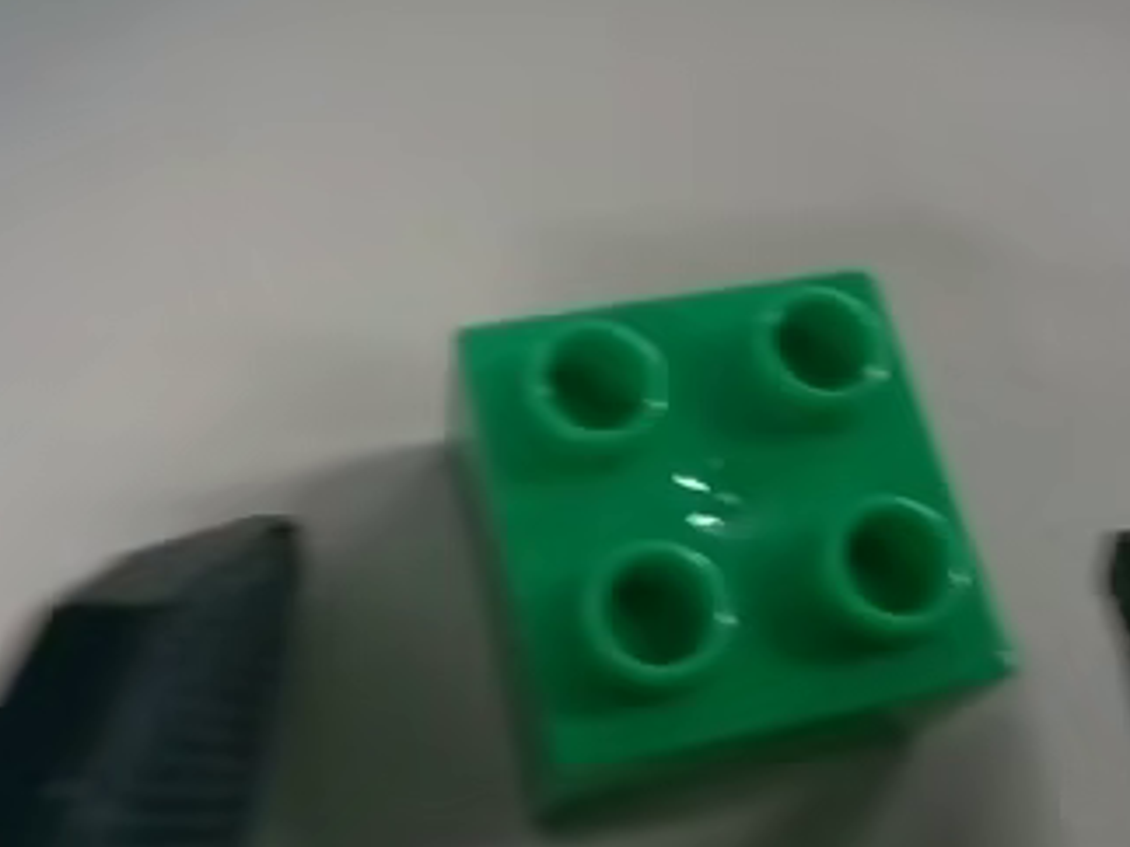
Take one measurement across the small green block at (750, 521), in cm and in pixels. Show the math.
Actual span ≈ 3.2 cm
Edge pixels: (498, 576), (946, 479)
Span in the image = √((946 - 498)² + (576 - 479)²) = 458 px
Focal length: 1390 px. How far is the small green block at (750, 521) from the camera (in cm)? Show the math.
Depth = focal length × actual span / span in the image = 1390 × 3.2 / 458 = 9.7 cm
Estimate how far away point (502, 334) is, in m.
0.10
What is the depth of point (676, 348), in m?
0.10
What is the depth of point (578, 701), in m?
0.09
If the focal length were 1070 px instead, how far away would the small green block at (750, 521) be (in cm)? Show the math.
Depth = focal length × actual span / span in the image = 1070 × 3.2 / 458 = 7.5 cm
